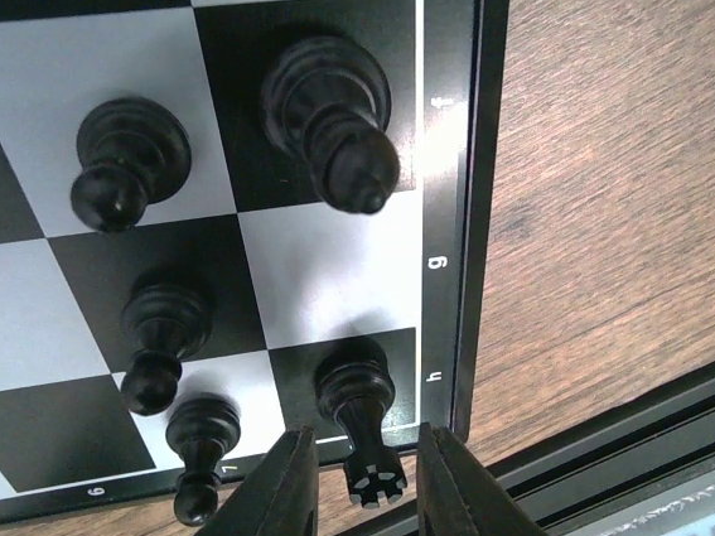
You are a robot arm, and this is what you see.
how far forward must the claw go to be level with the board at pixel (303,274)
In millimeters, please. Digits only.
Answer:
14
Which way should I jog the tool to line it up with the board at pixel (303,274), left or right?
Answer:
left
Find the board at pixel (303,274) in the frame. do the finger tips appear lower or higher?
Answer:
lower
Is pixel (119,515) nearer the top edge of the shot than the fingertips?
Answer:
no
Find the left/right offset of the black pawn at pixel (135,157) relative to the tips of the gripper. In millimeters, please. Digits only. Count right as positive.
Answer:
-32
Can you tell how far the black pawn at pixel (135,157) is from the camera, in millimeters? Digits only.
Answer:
66
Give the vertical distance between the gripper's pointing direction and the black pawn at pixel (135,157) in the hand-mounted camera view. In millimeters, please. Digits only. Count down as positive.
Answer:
-58
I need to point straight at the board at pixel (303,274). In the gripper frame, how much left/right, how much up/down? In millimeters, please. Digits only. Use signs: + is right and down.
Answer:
(-12, -32)
